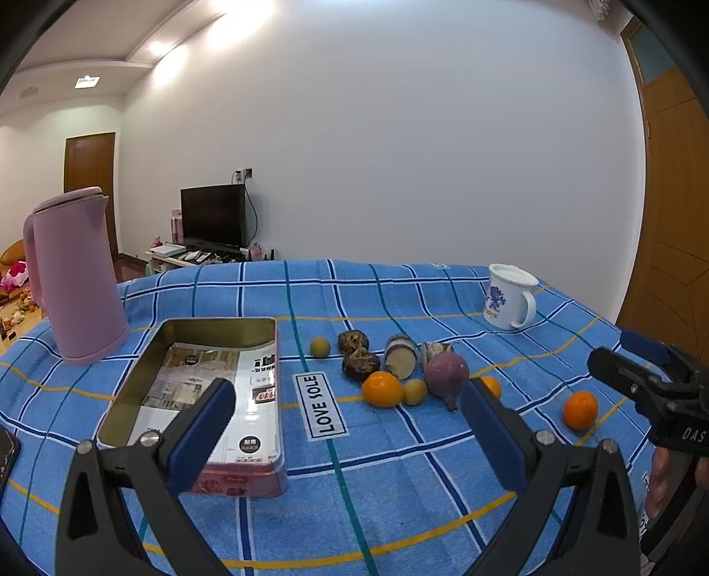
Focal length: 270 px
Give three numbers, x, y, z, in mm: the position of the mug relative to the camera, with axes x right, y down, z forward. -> (280, 3, 404)
